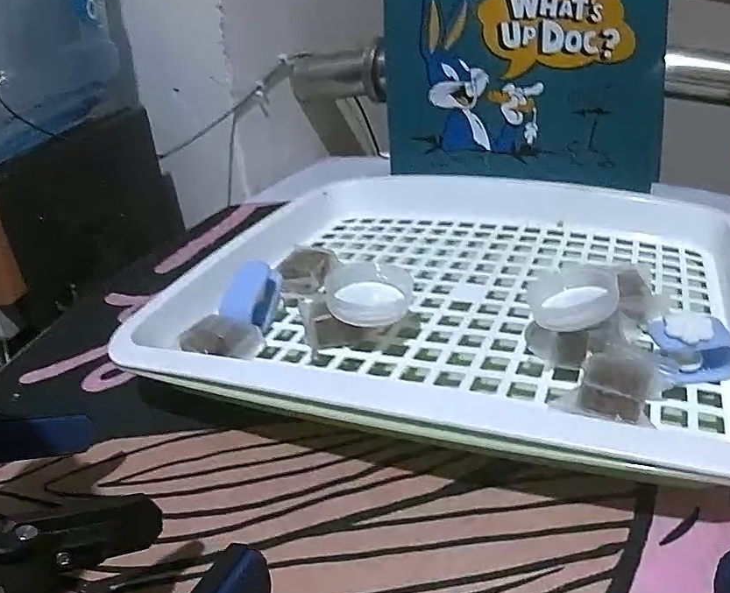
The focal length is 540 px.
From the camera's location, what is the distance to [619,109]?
1.355 feet

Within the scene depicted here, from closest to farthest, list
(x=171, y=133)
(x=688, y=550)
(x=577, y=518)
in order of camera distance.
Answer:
1. (x=688, y=550)
2. (x=577, y=518)
3. (x=171, y=133)

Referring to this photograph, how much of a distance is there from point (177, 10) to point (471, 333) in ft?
1.740

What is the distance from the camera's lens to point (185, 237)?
489mm

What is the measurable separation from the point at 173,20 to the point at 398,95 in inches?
11.55

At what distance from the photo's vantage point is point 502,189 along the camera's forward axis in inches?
14.72

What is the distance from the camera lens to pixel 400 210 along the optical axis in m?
0.413

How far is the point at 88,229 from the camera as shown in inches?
20.05

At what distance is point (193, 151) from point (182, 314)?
38.5 cm

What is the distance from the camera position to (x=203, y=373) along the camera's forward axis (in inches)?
8.46

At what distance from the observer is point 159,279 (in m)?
0.411

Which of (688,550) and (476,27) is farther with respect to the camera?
(476,27)

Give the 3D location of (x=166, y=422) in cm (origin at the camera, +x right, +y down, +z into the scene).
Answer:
(-10.0, 5.7, 25.0)

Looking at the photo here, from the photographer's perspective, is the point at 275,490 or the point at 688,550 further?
the point at 275,490

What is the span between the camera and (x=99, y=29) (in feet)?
1.556

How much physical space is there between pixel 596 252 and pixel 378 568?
0.241 meters

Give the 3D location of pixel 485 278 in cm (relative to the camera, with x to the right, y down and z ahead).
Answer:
(6.8, -1.0, 30.0)

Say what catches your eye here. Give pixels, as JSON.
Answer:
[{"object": "water bottle", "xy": [4, 9]}]
